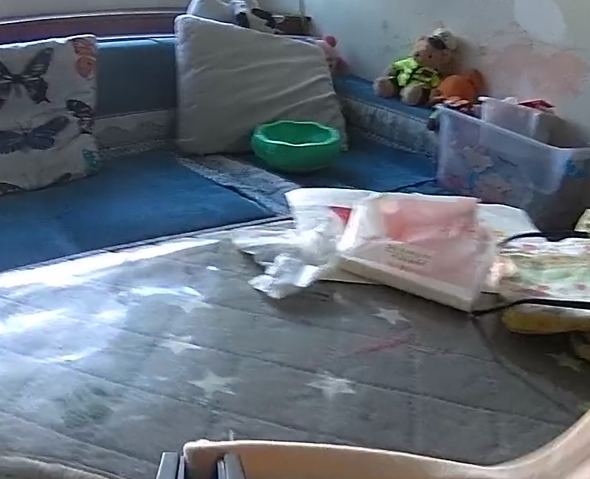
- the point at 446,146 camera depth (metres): 1.675
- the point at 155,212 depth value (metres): 1.393
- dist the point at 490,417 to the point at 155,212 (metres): 1.175
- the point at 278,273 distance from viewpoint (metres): 0.443
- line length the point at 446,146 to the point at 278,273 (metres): 1.357
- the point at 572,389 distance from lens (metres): 0.367
